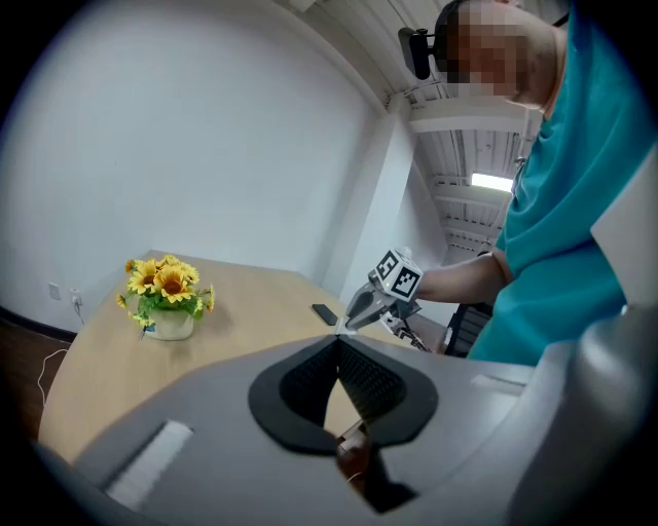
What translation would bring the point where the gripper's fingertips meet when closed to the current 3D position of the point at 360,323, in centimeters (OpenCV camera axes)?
(5.5, 7.6, 20.5)

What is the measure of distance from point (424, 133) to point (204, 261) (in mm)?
2829

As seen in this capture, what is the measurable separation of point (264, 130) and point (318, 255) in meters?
0.989

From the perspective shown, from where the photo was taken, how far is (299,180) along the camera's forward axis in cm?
100.2

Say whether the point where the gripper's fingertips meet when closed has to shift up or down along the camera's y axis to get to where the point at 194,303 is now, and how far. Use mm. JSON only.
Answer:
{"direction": "down", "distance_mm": 30}

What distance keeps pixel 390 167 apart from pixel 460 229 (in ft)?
12.516

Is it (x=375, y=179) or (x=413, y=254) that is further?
(x=413, y=254)

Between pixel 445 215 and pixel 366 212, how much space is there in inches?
158.79

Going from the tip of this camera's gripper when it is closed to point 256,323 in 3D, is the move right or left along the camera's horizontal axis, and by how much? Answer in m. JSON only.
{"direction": "left", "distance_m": 0.238}

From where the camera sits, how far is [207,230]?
730 millimetres

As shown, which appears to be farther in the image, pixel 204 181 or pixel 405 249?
pixel 405 249

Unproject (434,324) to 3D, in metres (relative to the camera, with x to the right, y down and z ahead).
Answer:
(2.592, 1.551, 3.318)

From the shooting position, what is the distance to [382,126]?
122.5 cm

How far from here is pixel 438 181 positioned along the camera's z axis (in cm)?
248.1

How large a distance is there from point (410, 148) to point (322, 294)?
5.998ft

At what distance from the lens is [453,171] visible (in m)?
2.010

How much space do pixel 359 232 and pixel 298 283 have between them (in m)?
0.662

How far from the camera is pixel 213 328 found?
0.336m

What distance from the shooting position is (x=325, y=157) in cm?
106.4

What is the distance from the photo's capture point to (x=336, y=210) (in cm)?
130.5

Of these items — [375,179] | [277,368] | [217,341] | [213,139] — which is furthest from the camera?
[375,179]

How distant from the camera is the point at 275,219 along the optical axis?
98.3 cm

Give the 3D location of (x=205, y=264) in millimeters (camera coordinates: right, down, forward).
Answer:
(-661, 12, 689)

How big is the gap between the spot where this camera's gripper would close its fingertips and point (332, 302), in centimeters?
72.8

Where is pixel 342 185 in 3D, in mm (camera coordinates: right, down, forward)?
(105, -668, 1261)

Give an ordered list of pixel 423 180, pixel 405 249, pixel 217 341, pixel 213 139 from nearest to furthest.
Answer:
pixel 217 341
pixel 213 139
pixel 405 249
pixel 423 180

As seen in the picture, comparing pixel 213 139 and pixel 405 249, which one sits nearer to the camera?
pixel 213 139
